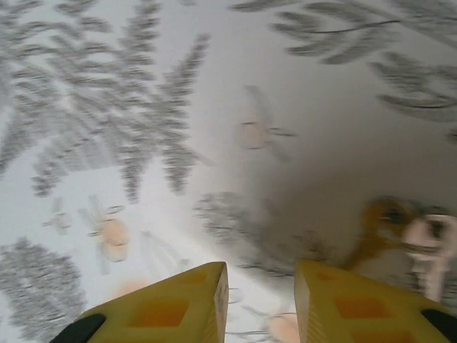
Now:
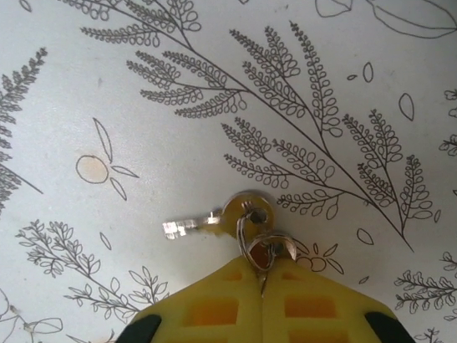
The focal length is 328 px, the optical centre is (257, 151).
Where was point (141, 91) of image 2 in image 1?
[289, 50]
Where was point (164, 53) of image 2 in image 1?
[305, 7]
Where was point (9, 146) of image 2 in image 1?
[185, 128]
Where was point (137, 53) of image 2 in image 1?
[281, 14]
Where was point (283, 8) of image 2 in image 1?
out of view
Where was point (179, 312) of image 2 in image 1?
on the gripper
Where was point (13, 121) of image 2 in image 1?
[186, 105]
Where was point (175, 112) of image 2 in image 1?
[324, 63]
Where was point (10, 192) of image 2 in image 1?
[191, 169]
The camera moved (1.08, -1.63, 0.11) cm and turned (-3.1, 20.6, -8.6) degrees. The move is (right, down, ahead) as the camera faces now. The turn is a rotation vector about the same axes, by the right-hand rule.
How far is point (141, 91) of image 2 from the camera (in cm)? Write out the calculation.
Match in image 1: (289, 50)
Lens distortion: small
With the camera's turn undone = (289, 50) rotated by (3.1, -20.6, 8.6) degrees = (186, 25)
Parallax in y = 25 − 91 = -66 px
Pixels from centre = 25 − 151 = -126 px
Depth = (focal length × move down − pixels from centre × move ahead) ÷ parallax = (328 × (-1.63) − (-126) × 0.11) ÷ (-66) = (-534.64 − (-13.86)) ÷ (-66) = -520.78 ÷ (-66) = 7.9 cm
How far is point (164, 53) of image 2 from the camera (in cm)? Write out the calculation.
Match in image 1: (305, 7)
Lens distortion: small
With the camera's turn undone = (305, 7) rotated by (3.1, -20.6, 8.6) degrees = (209, -15)
Parallax in y = -15 − 53 = -68 px
Pixels from centre = -15 − 151 = -166 px
Depth = (focal length × move down − pixels from centre × move ahead) ÷ parallax = (328 × (-1.63) − (-166) × 0.11) ÷ (-68) = (-534.64 − (-18.26)) ÷ (-68) = -516.38 ÷ (-68) = 7.6 cm
